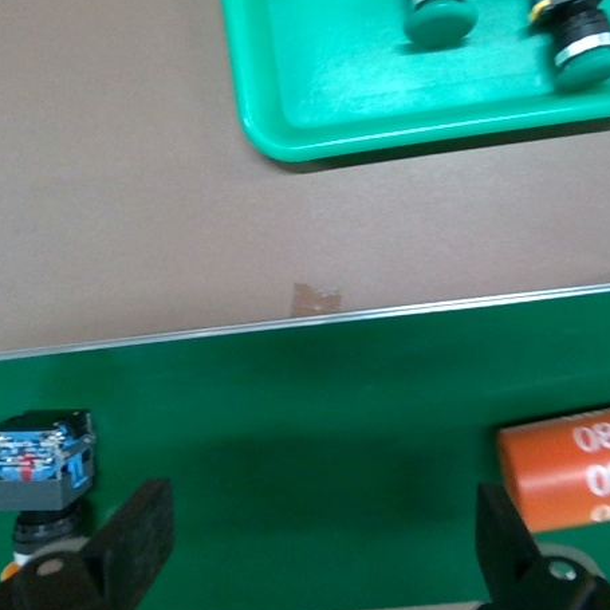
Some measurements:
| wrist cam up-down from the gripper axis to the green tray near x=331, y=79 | 17.3 centimeters up |
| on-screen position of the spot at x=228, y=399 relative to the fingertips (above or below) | above |
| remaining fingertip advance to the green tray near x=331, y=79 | 15.4 centimeters |
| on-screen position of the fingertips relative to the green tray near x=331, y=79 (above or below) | below |
